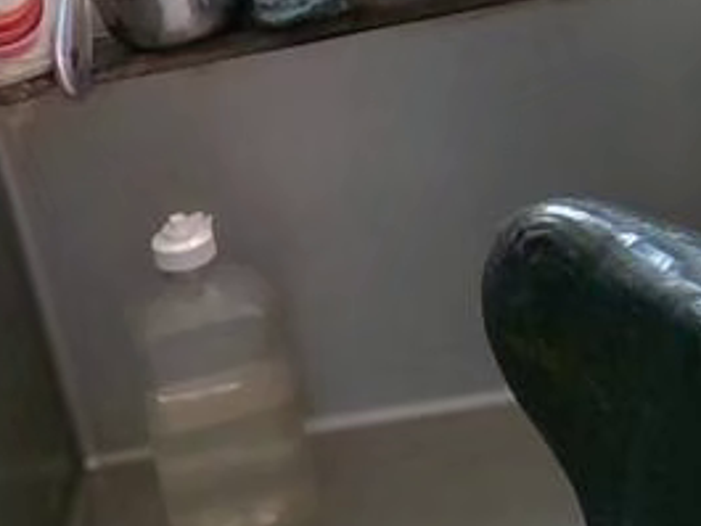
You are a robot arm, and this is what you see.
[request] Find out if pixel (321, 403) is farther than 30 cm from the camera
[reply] Yes
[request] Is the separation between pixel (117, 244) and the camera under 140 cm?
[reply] Yes
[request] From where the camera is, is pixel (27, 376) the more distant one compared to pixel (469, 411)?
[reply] No
